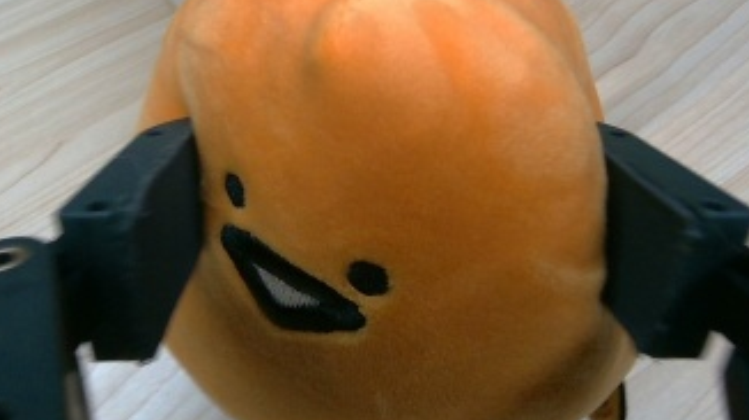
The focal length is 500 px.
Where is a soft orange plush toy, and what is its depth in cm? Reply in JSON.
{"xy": [391, 320], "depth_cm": 8.1}
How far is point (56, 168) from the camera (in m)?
0.23
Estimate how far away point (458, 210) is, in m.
0.07
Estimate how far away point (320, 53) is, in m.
0.07
